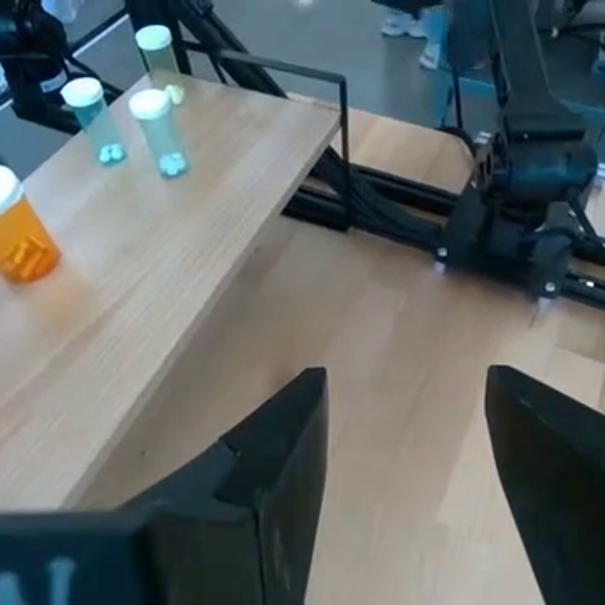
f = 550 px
From the camera's perspective, should a hand pushing the bottle near x=84, y=93 sideways away from the gripper start on its right or left side?
Answer:
right
If the robot shifts sideways to the camera's right, does it go toward or away from the bottle near x=84, y=93?
Answer:
away from
